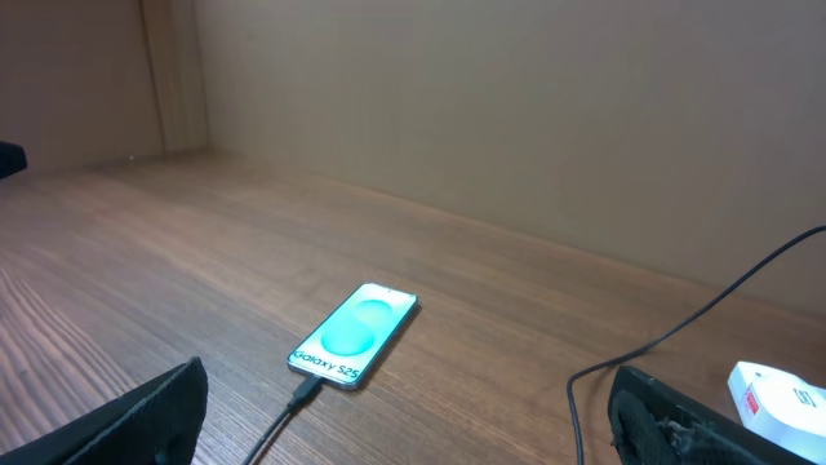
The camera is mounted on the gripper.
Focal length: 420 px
How much space is there between your fingertips and the white adapter at (x=781, y=404) in inches? No need to be exact. Answer: 14 inches
Teleop check — nudging the hand 5 inches forward, would it still be short of the phone at (x=337, y=353)? Answer: yes
Check whether the phone at (x=337, y=353) lies right of the TCP. Answer: no
